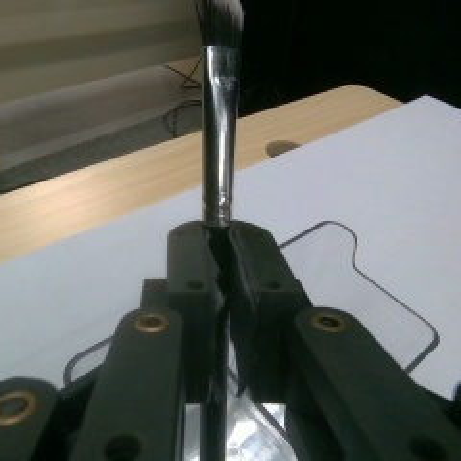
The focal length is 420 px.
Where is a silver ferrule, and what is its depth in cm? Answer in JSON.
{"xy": [219, 72], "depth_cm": 8.8}
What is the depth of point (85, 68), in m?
1.45
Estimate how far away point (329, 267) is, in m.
0.18
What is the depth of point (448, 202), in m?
0.37
